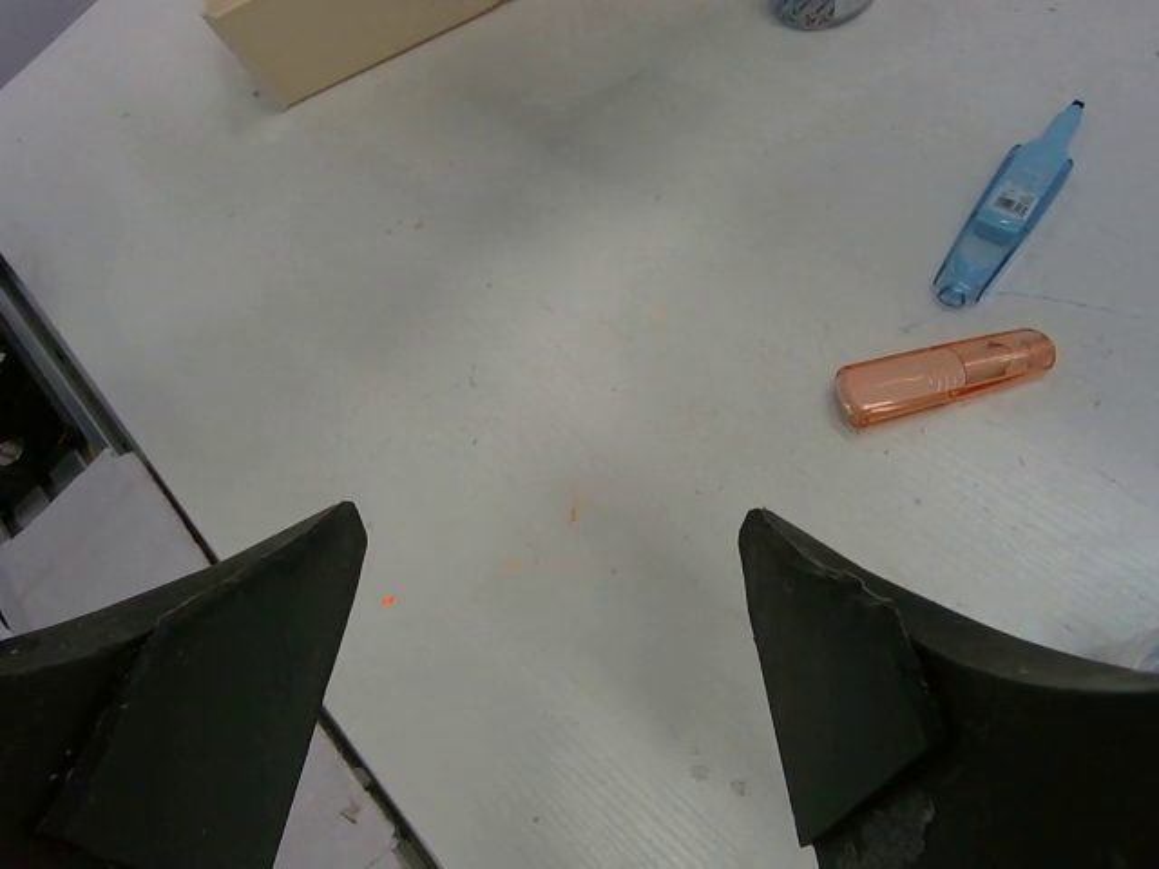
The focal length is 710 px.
Edge to edge, how wide is the orange marker? That'd be about 2.4 centimetres.
What's your best estimate of how long the orange marker is? It comes to about 8.7 centimetres.
